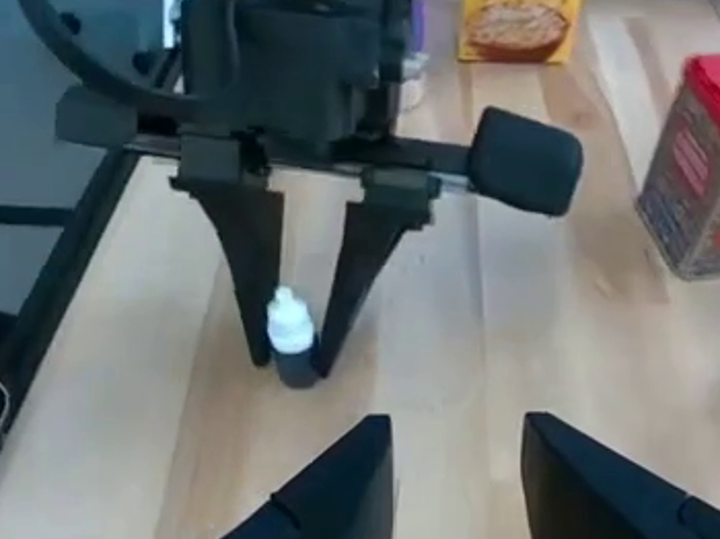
[INFO] L/R of the small white-capped bottle w.r.t. gripper: left
[INFO] end effector advance needed to reach the small white-capped bottle (millimetres): 137
